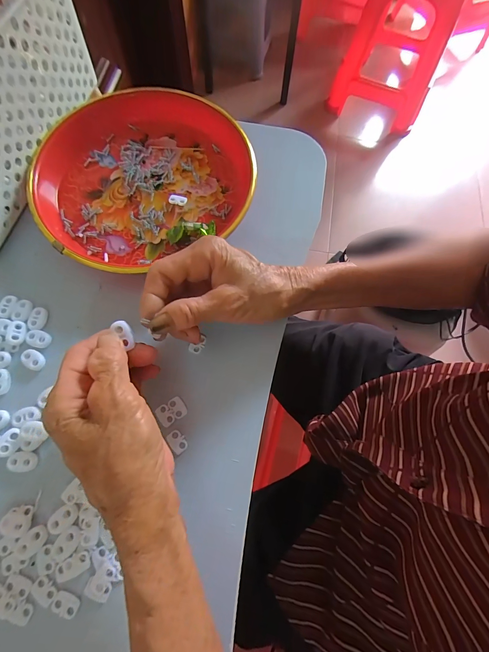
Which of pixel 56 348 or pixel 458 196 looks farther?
pixel 458 196

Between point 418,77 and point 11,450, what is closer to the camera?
point 11,450

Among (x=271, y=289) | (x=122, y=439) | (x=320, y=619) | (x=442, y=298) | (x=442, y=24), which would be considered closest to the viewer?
(x=122, y=439)

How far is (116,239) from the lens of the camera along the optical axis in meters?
0.296

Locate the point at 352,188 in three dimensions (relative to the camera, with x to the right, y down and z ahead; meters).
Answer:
(0.521, -0.666, 1.430)

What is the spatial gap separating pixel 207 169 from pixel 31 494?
13.32 inches

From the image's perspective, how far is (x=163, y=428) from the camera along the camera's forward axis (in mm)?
247

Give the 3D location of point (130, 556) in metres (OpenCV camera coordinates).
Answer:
(-0.058, 0.117, 0.151)

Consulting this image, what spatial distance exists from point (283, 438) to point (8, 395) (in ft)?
2.509

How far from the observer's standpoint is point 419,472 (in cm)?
24.5

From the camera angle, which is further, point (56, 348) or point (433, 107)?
point (433, 107)

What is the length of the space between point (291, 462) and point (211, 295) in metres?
0.793

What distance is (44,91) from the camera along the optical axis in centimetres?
28.6

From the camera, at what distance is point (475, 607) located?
0.171m

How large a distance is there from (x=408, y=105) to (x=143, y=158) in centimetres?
145.2

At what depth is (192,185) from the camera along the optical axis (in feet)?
1.039

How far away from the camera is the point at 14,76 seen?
0.253 metres

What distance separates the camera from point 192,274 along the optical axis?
8.74 inches

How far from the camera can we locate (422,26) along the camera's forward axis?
165.8 cm

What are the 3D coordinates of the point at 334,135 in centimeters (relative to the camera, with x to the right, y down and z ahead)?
(41.0, -86.4, 134.5)

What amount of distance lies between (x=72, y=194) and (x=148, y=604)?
34.8 centimetres

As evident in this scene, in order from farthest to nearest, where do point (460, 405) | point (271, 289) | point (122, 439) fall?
point (460, 405) → point (271, 289) → point (122, 439)

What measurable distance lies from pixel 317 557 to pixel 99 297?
37.9cm
